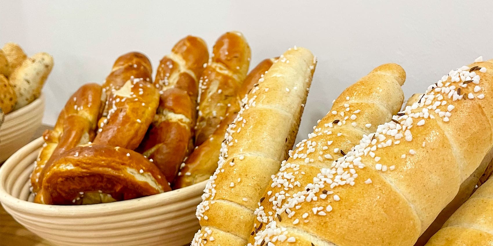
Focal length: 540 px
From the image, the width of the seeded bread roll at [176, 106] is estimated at 4 centimetres.
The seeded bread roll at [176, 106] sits 61 centimetres from the camera.
